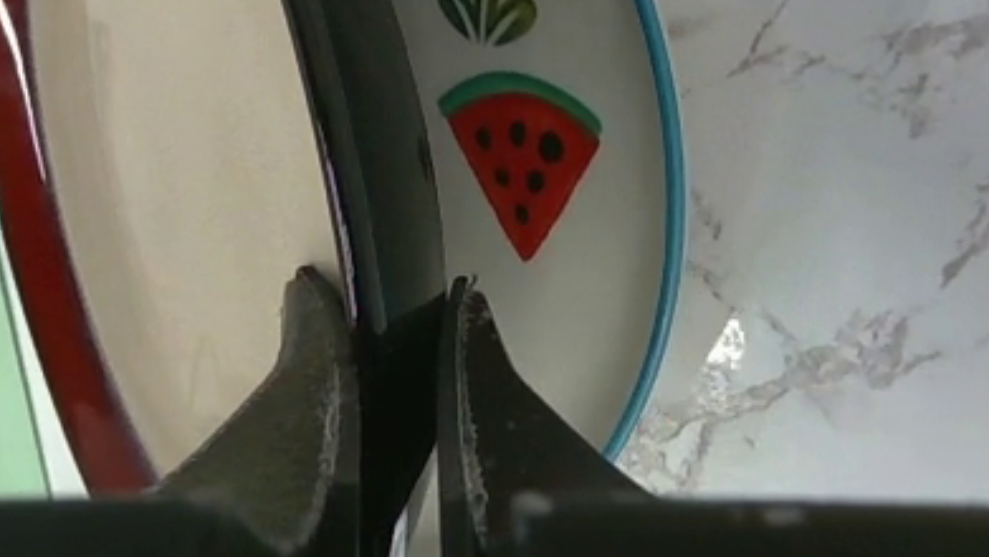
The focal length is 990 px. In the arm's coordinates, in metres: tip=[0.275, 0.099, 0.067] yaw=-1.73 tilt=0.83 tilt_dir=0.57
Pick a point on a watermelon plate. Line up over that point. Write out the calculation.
Watermelon plate: pixel (555, 69)
Where the gripper would land: (560, 224)
Gap right in the image ≈ -0.003 m
Gap up in the image ≈ 0.029 m
Image right, in the arm's axes = (cos(yaw), sin(yaw)) = (cos(-1.73), sin(-1.73)) = (-0.159, -0.987)
Image up, in the arm's axes = (-sin(yaw), cos(yaw)) = (0.987, -0.159)
Move = gap right × image right + gap up × image up = -0.003 × (-0.159, -0.987) + 0.029 × (0.987, -0.159) = (0.029, -0.002) m
Goal = tip + move = (0.275, 0.099) + (0.029, -0.002) = (0.304, 0.097) m
Distance to move = √(0.029² + (-0.002)²) = 0.029 m
Already lined up (within 0.02 m)? 0.029 ≥ 0.02, so no
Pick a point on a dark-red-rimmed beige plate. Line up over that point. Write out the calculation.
Dark-red-rimmed beige plate: pixel (137, 69)
Where the gripper would land: (560, 224)
Gap right in the image ≈ -0.089 m
Gap up in the image ≈ 0.024 m
Image right, in the arm's axes = (cos(yaw), sin(yaw)) = (cos(-1.73), sin(-1.73)) = (-0.159, -0.987)
Image up, in the arm's axes = (-sin(yaw), cos(yaw)) = (0.987, -0.159)
Move = gap right × image right + gap up × image up = -0.089 × (-0.159, -0.987) + 0.024 × (0.987, -0.159) = (0.038, 0.084) m
Goal = tip + move = (0.275, 0.099) + (0.038, 0.084) = (0.313, 0.183) m
Distance to move = √(0.038² + 0.084²) = 0.092 m
Already lined up (within 0.02 m)? 0.092 ≥ 0.02, so no
